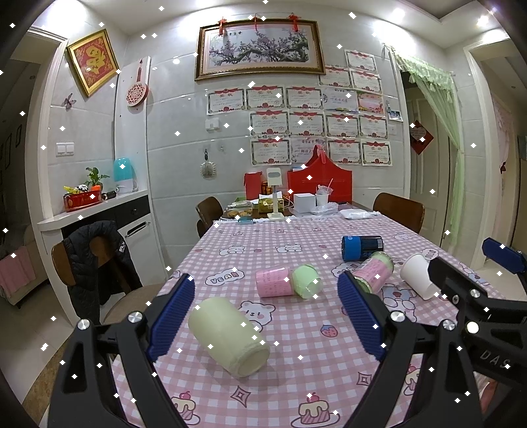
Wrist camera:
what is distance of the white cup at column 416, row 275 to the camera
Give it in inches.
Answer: 12.5
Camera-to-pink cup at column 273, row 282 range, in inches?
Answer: 14.4
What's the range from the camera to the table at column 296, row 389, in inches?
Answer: 7.4
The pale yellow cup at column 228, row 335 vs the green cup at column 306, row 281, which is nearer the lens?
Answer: pale yellow cup
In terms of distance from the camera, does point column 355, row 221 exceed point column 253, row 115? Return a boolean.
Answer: false
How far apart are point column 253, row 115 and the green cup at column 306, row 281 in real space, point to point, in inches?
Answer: 50.2
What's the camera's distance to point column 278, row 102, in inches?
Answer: 49.9
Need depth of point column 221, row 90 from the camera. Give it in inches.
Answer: 48.8
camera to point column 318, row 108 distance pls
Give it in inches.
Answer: 50.1
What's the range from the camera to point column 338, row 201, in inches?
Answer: 49.3
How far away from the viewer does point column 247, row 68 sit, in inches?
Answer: 46.2
